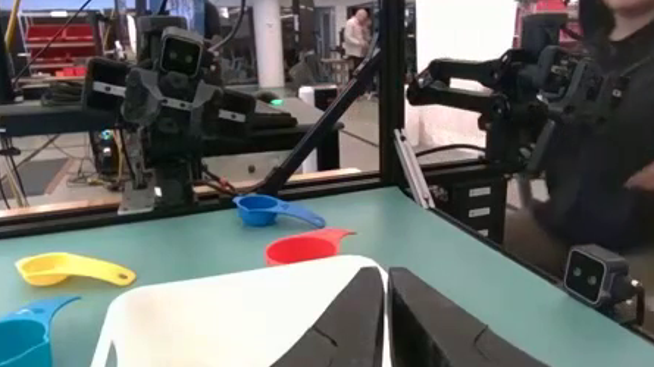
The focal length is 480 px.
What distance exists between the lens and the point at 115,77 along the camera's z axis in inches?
20.83

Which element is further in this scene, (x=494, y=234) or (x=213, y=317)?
(x=494, y=234)

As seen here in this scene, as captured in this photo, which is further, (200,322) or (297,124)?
(297,124)

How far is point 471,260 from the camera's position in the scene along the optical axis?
0.557 m

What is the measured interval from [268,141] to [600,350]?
0.892 metres

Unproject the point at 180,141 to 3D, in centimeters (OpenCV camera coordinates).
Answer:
(-21.2, -6.0, 69.9)

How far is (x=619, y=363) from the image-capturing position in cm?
36.7

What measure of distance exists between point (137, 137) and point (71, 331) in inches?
12.65

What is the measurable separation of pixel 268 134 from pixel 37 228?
571 mm

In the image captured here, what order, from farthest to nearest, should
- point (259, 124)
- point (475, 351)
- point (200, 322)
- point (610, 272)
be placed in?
point (259, 124), point (610, 272), point (200, 322), point (475, 351)

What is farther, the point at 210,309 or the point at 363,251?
the point at 363,251

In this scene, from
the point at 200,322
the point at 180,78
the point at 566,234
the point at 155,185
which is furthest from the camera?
the point at 566,234

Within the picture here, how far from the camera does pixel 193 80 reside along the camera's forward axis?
0.565 m

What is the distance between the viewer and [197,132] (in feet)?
1.774

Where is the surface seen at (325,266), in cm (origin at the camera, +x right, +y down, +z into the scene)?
(-0.1, 6.7, 38.2)

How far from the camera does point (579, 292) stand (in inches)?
17.96

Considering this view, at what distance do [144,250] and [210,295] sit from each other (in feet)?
0.965

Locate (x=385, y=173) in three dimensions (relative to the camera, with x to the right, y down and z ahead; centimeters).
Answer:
(10.4, -1.6, 84.2)

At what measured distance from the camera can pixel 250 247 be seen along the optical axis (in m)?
0.612

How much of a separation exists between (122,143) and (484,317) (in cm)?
58.6

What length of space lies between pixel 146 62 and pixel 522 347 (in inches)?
20.01

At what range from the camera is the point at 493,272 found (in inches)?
20.72

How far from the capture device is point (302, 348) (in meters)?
0.067
